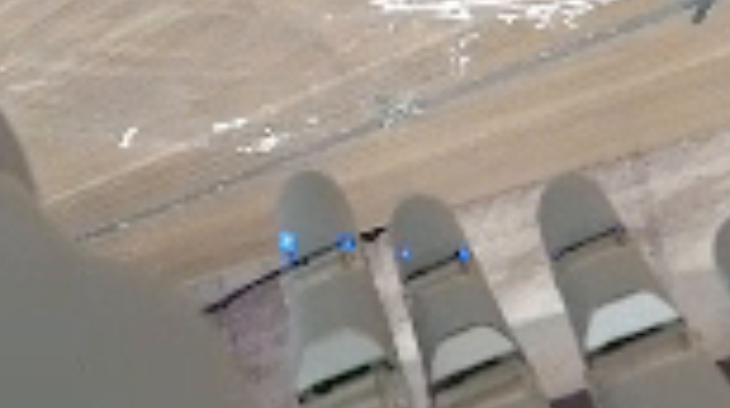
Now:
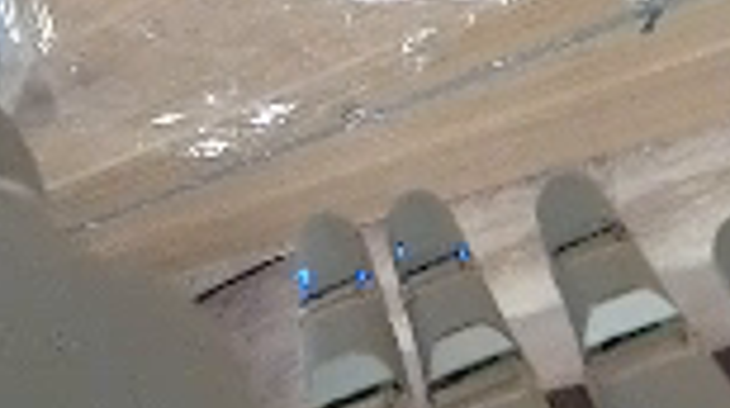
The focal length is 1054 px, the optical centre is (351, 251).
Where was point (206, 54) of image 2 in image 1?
[234, 55]
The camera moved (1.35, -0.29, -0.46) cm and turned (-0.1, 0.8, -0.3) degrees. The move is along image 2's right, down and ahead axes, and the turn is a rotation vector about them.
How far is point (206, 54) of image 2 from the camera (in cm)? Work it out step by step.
Same point in image 1: (234, 55)
Lens distortion: small, but non-square pixels can throw off triangulation
Depth ≈ 44.2 cm
